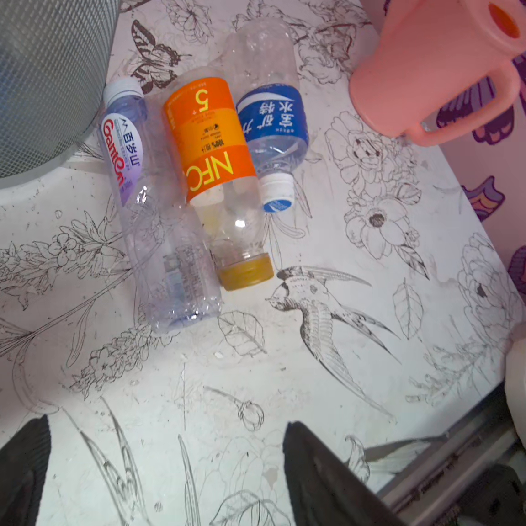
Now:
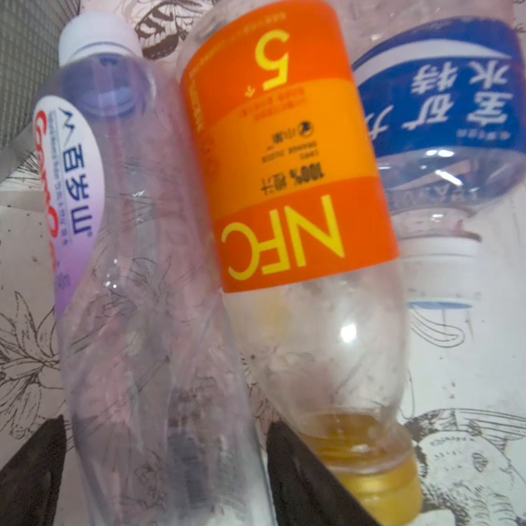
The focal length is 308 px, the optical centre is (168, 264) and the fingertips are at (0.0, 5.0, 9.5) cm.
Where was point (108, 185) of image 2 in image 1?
[143, 147]
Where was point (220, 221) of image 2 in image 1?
[186, 166]
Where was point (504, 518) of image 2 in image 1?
[325, 313]
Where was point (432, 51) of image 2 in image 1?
[265, 97]
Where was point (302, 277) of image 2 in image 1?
[219, 182]
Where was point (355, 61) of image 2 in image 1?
[238, 101]
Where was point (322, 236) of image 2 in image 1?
[225, 166]
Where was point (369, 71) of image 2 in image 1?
[243, 105]
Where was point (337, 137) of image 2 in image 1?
[228, 130]
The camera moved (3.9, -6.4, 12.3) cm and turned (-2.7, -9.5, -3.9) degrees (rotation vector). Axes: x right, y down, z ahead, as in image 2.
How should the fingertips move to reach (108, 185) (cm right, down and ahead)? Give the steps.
In image 1: (143, 147)
Lens distortion: small
Without the rotation = (143, 147) rotated by (2.7, 9.5, 3.9) degrees = (203, 130)
Parallax in x = 203 - 108 = 95 px
Pixels from centre = 203 - 168 = 35 px
Depth = (focal length × move right - pixels from centre × move ahead) / parallax = (308 × 3.9 - 35 × 12.3) / 95 = (1201.2 - 430.5) / 95 = 770.7 / 95 = 8.1 cm
Right of the camera ≈ -1.6 cm
Down from the camera ≈ -1.9 cm
From the fingertips = (right, down, depth) - fingertips = (-1.6, -1.9, 8.1) - (0.0, 5.0, 9.5) = (-1.6, -6.9, -1.4) cm
Between the fingers? no
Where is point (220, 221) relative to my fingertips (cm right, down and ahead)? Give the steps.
In image 1: (186, 166)
Lens distortion: small, but non-square pixels can throw off triangulation
Depth ≈ 9.9 cm
Right of the camera = (x - centre x) × depth / focal length = (220 - 168) × 9.9 / 308 = 1.7 cm
Down from the camera = (y - centre y) × depth / focal length = (221 - 264) × 9.9 / 308 = -1.4 cm
From the fingertips = (right, down, depth) - fingertips = (1.7, -1.4, 9.9) - (0.0, 5.0, 9.5) = (1.7, -6.4, 0.4) cm
Between the fingers? no
